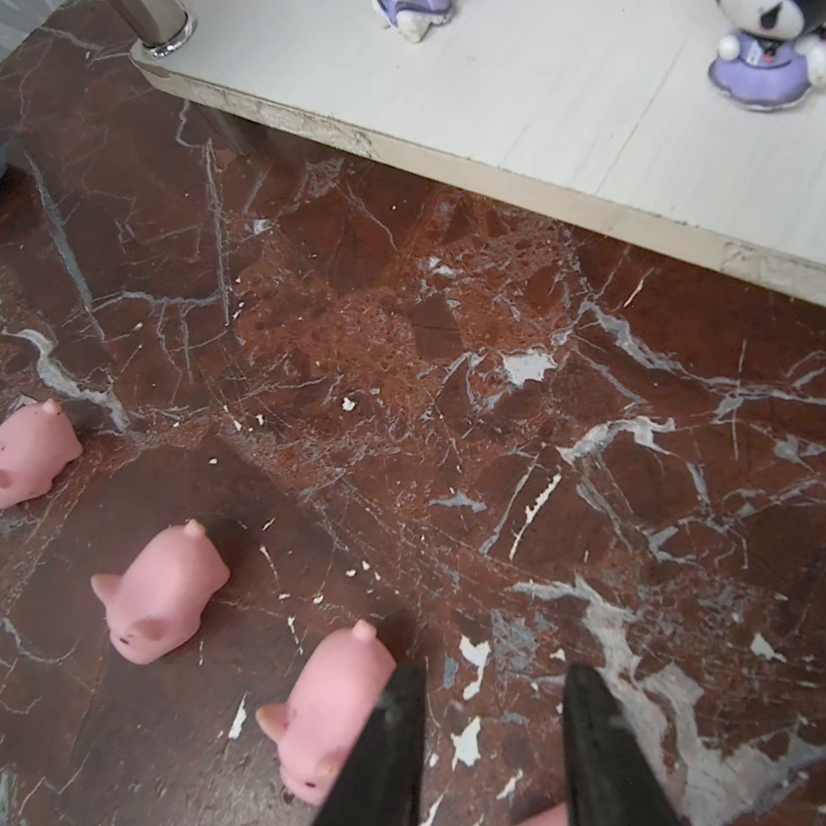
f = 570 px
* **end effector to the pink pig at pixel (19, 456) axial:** 15 centimetres
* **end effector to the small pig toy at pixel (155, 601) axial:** 9 centimetres
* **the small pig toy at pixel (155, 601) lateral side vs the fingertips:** Left
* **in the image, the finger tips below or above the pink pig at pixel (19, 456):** Below
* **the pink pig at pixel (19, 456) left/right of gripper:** Left
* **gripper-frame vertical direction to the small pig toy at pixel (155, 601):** Down
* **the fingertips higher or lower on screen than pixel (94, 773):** Higher
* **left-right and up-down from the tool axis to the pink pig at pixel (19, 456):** Left by 20 centimetres, then down by 6 centimetres
